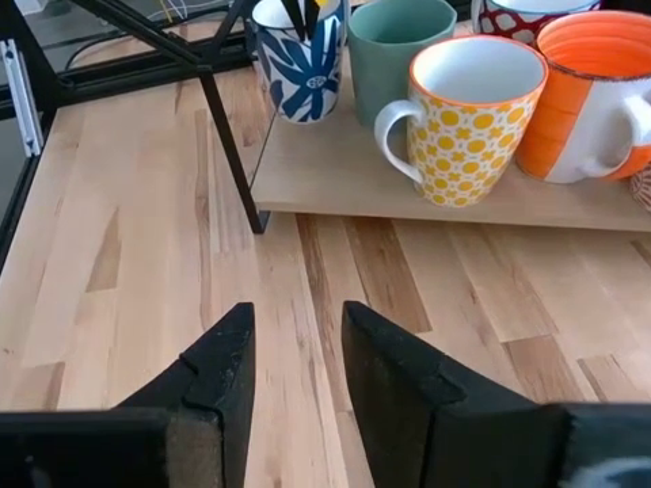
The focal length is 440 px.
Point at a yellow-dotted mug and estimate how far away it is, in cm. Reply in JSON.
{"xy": [479, 73], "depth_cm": 31.4}
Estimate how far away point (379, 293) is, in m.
0.373
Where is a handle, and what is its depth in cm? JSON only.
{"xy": [402, 109], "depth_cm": 29.9}
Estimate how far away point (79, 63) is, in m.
0.715
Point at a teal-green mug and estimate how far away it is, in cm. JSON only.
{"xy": [395, 26], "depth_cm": 40.3}
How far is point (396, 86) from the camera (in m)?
0.372
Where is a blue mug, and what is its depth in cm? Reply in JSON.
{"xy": [299, 63], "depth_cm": 39.7}
